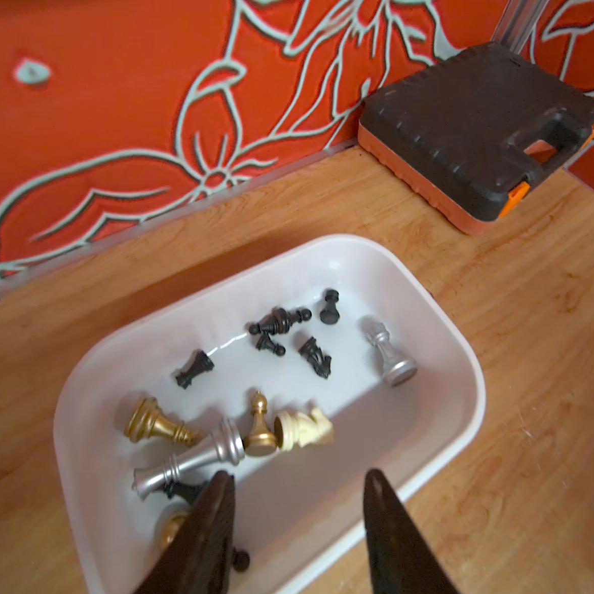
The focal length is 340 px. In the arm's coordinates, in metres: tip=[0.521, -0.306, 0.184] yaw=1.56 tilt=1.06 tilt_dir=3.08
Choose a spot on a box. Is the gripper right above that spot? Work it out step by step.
Box: at (336, 244)
Going straight down, the gripper lands at: (276, 516)
Gap right in the image ≈ 0.041 m
Gap up in the image ≈ 0.168 m
Image right, in the arm's axes = (cos(yaw), sin(yaw)) = (cos(1.56), sin(1.56)) = (0.011, 1.000)
Image up, in the arm's axes = (-sin(yaw), cos(yaw)) = (-1.000, 0.011)
Move = gap right × image right + gap up × image up = 0.041 × (0.011, 1.000) + 0.168 × (-1.000, 0.011) = (-0.168, 0.043) m
Goal = tip + move = (0.521, -0.306) + (-0.168, 0.043) = (0.353, -0.263) m
Distance to move = √((-0.168)² + 0.043²) = 0.173 m
Lined up (within 0.02 m)? 0.173 ≥ 0.02, so no
